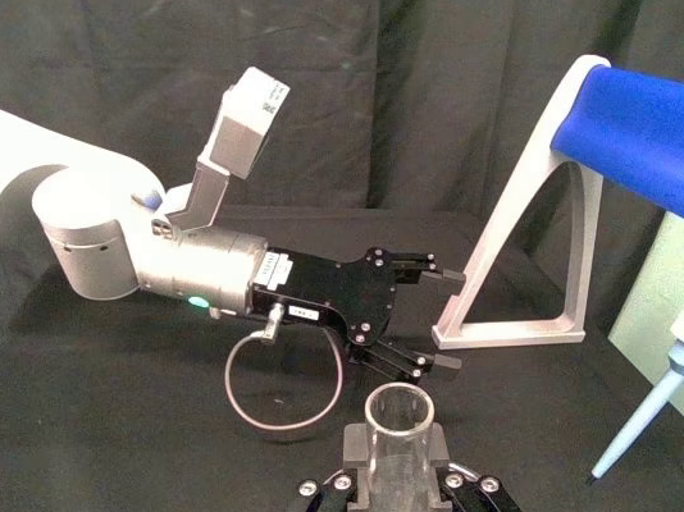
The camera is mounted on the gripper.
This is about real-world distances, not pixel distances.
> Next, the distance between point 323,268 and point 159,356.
about 190 millimetres
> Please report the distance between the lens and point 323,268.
about 360 millimetres
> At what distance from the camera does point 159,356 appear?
about 447 millimetres
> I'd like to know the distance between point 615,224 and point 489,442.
about 571 millimetres
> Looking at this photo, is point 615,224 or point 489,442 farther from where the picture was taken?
point 615,224
